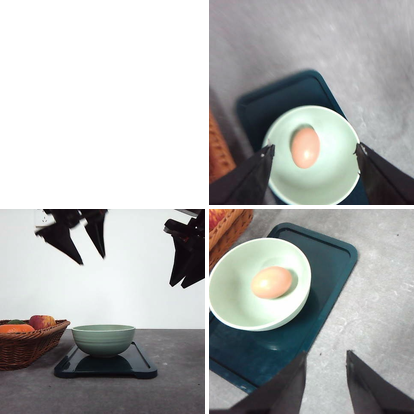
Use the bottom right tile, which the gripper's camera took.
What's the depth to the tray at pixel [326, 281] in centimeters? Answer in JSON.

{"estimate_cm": 30.6}

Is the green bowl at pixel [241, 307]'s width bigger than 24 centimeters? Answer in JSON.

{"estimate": false}

